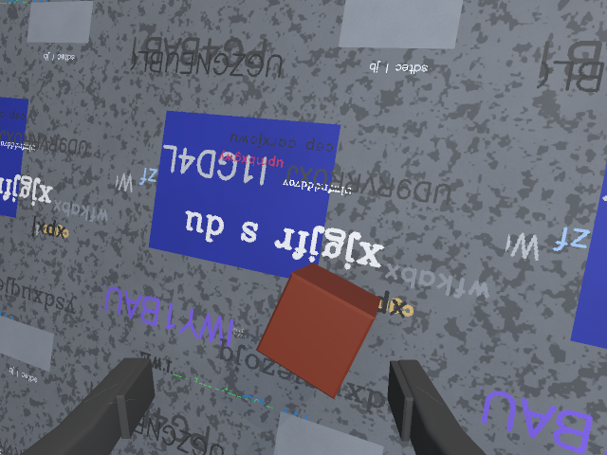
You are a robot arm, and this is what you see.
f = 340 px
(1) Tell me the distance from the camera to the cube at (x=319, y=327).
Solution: ~13.6 cm.
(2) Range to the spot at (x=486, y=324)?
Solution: ~15.3 cm.
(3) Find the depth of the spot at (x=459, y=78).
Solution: ~15.5 cm.
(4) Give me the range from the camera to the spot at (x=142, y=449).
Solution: ~20.8 cm.
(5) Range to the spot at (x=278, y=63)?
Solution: ~18.0 cm.
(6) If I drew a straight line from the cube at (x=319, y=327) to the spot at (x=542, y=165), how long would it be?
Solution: ~11.9 cm.
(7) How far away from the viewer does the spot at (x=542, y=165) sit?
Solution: ~14.6 cm.
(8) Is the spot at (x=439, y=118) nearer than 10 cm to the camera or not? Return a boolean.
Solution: False
